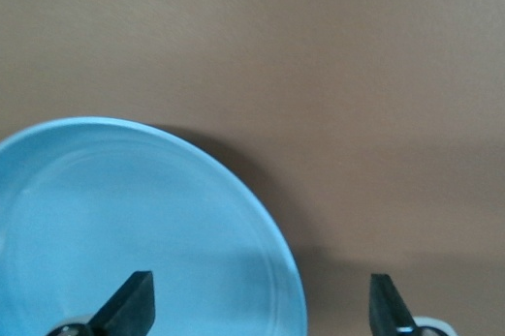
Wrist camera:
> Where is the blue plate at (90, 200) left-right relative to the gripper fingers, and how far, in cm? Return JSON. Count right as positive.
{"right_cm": -10.0}
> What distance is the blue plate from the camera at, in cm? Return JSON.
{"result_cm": 20.7}
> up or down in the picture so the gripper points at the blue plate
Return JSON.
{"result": "up"}
